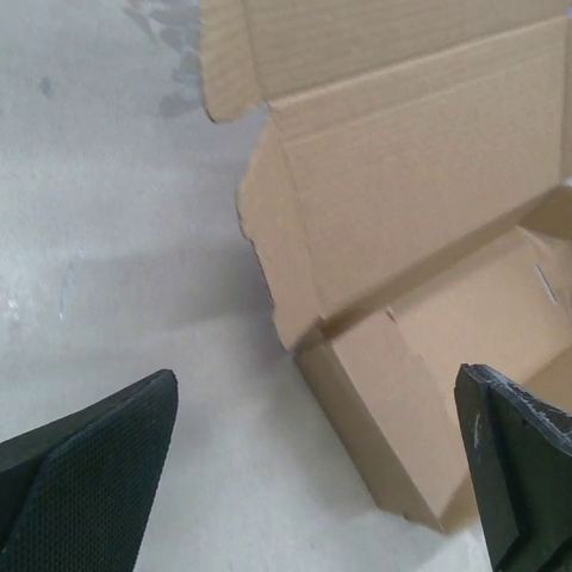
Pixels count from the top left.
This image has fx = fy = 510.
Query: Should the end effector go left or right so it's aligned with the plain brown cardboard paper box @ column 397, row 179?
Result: For the plain brown cardboard paper box @ column 397, row 179, it's right.
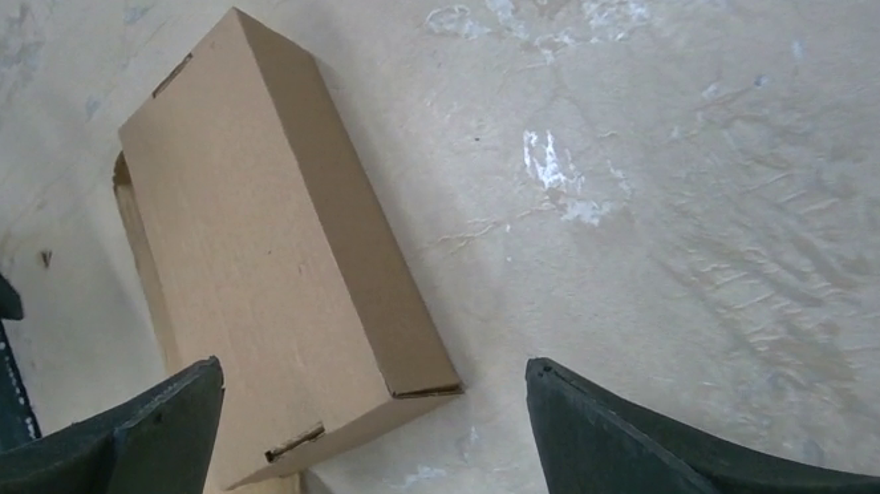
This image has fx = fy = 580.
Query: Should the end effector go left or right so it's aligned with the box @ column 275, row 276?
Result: For the box @ column 275, row 276, it's left.
